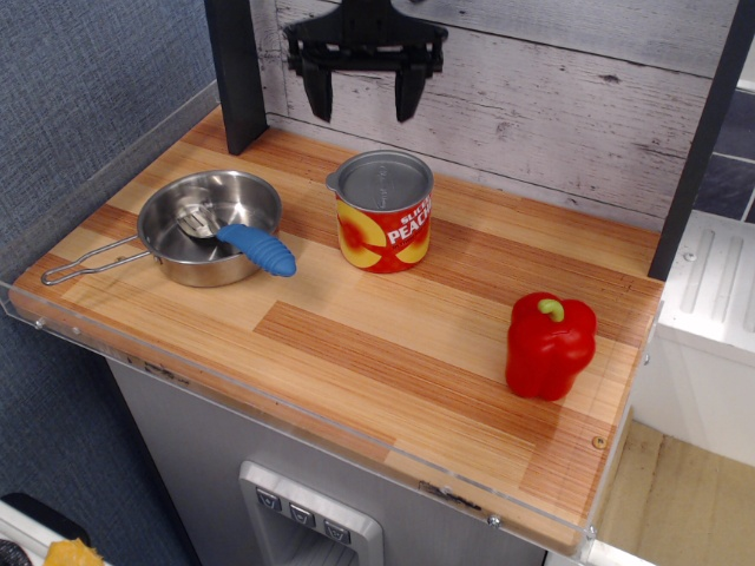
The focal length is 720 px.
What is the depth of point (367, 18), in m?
0.43
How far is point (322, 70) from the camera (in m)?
0.46
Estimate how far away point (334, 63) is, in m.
0.47
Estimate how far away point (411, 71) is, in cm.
46.0
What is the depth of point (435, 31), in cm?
45.3
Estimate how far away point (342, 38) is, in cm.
44.2
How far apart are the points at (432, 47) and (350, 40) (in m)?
0.05
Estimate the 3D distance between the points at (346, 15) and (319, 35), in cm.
2.9
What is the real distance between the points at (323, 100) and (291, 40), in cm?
4.8
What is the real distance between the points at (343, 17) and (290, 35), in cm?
4.0
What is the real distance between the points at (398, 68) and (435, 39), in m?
0.03
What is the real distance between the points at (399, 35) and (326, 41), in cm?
4.6
